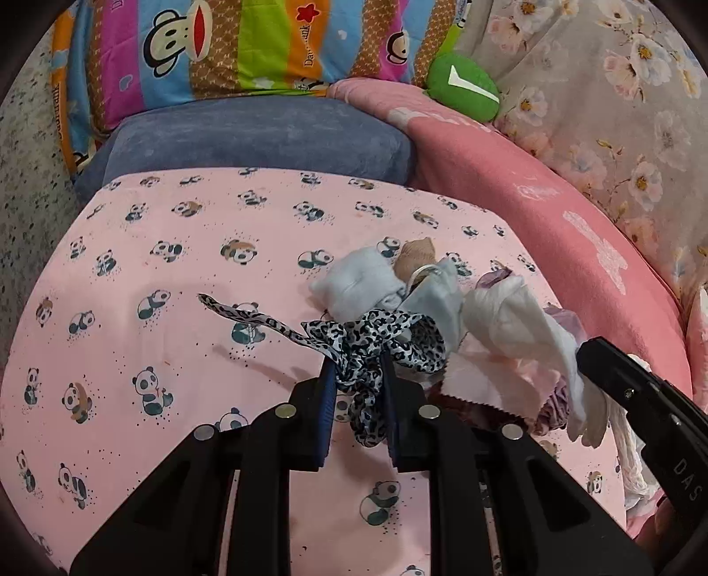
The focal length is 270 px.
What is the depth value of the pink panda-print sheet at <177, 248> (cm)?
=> About 21.1 cm
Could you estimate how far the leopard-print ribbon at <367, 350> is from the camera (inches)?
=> About 4.6 in
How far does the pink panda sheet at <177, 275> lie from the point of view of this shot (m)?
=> About 0.193 m
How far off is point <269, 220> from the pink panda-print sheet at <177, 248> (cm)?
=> About 9.8 cm
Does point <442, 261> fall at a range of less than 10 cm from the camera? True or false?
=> False
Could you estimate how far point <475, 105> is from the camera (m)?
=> About 0.877 m
